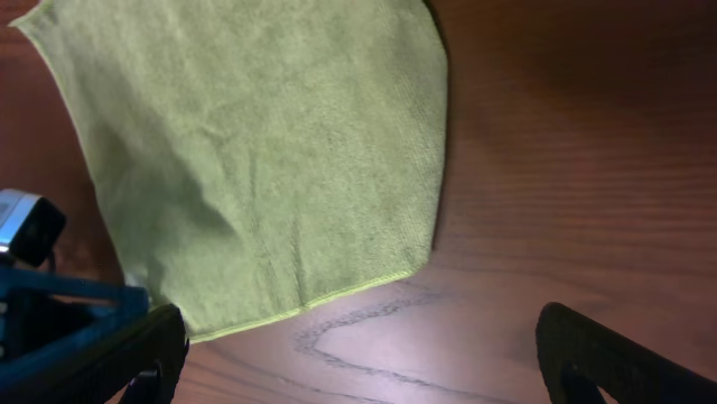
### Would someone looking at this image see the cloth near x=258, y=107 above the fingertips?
Yes.

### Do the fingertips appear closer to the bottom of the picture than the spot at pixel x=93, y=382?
No.

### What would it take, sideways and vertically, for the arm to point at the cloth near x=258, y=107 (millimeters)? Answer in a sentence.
To aim the arm at the cloth, jog it 68 mm to the left and 26 mm up.

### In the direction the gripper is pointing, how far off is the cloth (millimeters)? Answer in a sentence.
The gripper's remaining advance to be level with the cloth is 181 mm.

